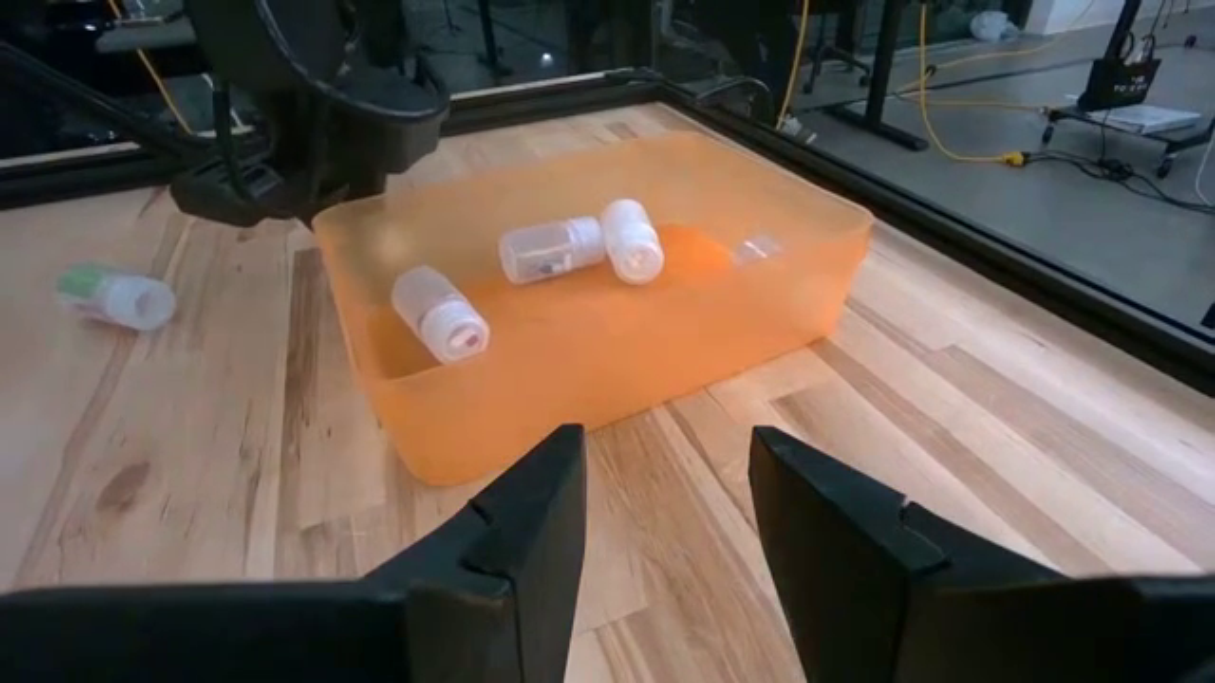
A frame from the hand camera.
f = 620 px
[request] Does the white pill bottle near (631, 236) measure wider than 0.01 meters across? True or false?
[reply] true
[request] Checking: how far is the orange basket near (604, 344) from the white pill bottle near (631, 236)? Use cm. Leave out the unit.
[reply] 13.1
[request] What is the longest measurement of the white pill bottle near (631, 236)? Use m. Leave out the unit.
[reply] 0.054
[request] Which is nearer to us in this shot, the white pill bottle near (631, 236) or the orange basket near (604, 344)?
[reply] orange basket
